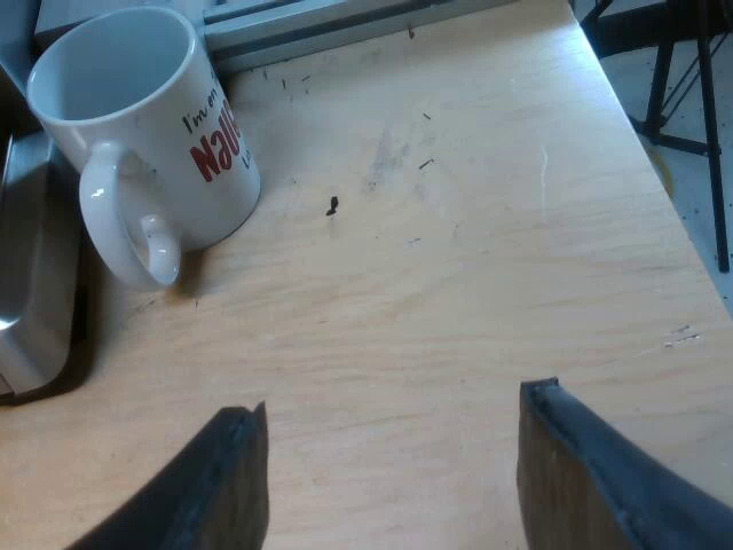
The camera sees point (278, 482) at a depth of 0.29 meters.
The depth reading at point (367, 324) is 0.33 meters.
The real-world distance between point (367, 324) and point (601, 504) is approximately 0.24 meters.
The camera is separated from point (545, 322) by 0.31 meters.
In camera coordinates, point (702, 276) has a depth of 0.31 meters.
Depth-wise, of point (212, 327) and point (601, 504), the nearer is point (601, 504).
